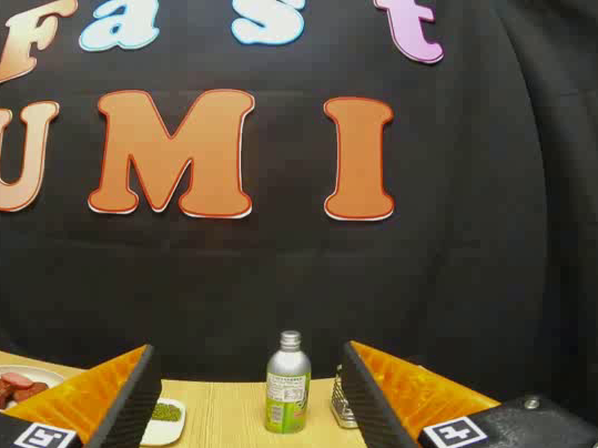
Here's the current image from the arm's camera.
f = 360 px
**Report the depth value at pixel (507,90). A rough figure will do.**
82 centimetres

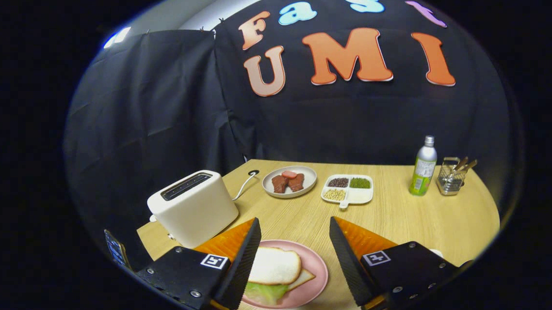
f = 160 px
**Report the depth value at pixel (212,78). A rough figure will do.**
104 centimetres

